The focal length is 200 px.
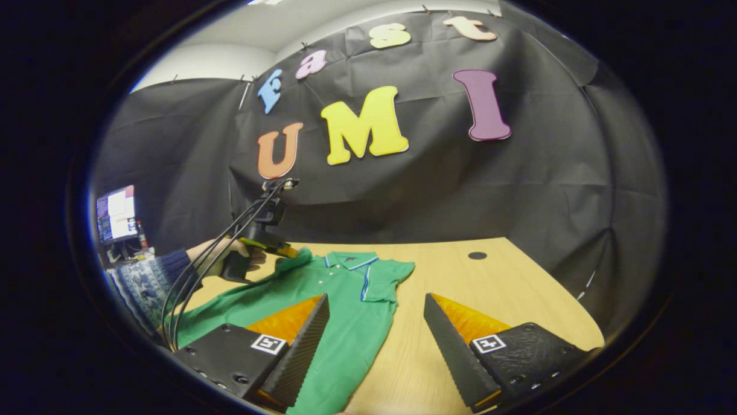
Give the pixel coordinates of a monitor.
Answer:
[116, 211]

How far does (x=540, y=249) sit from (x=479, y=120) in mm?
526

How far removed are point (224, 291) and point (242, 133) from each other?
1.102m

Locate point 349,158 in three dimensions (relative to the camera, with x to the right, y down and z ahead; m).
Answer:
(-0.073, -0.215, 0.725)

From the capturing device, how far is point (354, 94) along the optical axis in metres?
0.680

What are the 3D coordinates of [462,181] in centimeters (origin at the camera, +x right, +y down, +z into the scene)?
(30.6, -9.9, 57.2)

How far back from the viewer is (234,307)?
12.30 inches

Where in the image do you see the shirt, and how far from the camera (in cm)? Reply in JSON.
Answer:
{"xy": [344, 316], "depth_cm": 29.8}

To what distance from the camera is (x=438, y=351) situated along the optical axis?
0.601 ft

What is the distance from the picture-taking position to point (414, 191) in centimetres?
64.5

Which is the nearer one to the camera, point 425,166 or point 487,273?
point 487,273

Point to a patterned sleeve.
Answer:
[145, 284]

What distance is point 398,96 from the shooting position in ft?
1.972

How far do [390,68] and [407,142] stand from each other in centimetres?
40.7

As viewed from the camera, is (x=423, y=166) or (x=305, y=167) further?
(x=305, y=167)

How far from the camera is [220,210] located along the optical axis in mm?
902

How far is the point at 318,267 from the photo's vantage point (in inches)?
20.31

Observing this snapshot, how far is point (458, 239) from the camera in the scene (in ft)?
2.018

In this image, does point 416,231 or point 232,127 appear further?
point 232,127

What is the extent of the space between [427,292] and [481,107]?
634 millimetres
